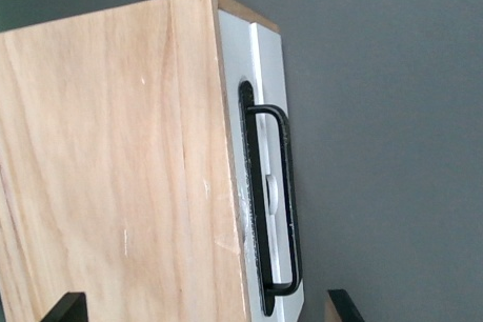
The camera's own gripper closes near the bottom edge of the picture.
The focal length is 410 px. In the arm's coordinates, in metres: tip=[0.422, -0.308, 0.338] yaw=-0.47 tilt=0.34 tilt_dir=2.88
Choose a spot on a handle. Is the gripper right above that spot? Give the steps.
Handle: pixel (270, 289)
Where the gripper would land: (294, 205)
Offset right in the picture ≈ -0.020 m
Offset up in the picture ≈ -0.076 m
Picture right, in the arm's axes = (cos(yaw), sin(yaw)) = (cos(-0.47), sin(-0.47)) = (0.892, -0.453)
Picture up, in the arm's axes = (-sin(yaw), cos(yaw)) = (0.453, 0.892)
Move = offset right × picture right + offset up × picture up = -0.020 × (0.892, -0.453) + (-0.076) × (0.453, 0.892) = (-0.052, -0.059) m
Target = tip + move = (0.422, -0.308) + (-0.052, -0.059) = (0.370, -0.367) m
Length of the move = √((-0.052)² + (-0.059)²) = 0.079 m
Lined up (within 0.02 m)? 0.079 ≥ 0.02, so no
